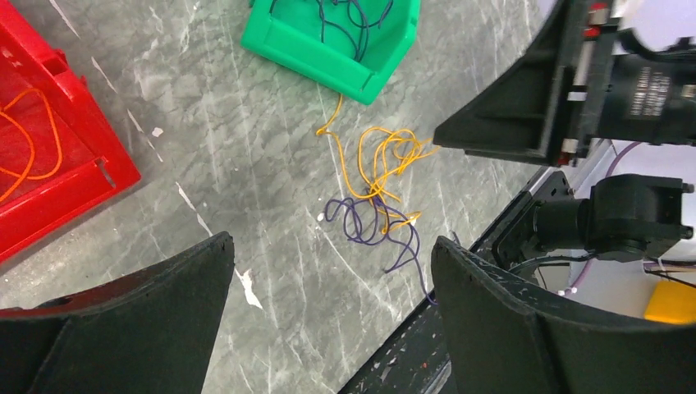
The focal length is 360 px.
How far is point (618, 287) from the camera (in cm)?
58.5
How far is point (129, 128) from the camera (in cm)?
24.2
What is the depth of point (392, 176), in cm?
36.0
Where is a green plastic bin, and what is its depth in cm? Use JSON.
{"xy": [328, 49], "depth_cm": 28.1}
